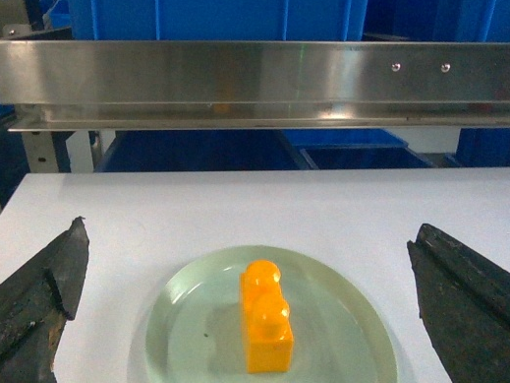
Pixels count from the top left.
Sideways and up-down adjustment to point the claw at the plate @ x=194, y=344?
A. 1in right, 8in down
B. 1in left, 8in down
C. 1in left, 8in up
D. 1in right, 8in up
B.
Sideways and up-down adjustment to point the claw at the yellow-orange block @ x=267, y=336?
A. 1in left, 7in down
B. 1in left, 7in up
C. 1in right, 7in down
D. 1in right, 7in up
C.
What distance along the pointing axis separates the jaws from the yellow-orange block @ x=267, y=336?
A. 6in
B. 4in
B.
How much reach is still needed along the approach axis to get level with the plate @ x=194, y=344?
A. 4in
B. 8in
A.
